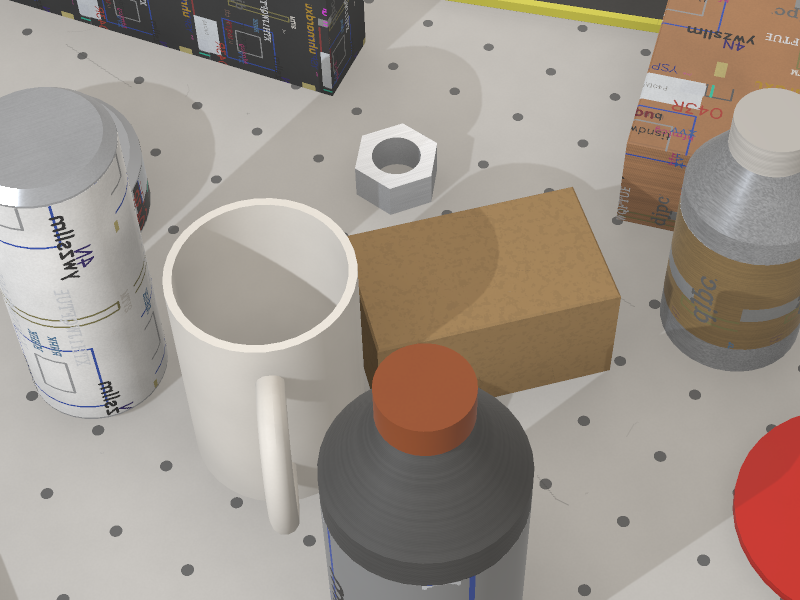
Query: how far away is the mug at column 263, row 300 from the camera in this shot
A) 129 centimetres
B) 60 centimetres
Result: B) 60 centimetres
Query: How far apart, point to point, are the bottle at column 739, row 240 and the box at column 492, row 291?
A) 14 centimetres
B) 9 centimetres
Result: B) 9 centimetres
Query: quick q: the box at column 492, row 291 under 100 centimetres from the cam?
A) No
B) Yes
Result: B) Yes
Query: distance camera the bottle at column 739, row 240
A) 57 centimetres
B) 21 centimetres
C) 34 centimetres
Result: A) 57 centimetres
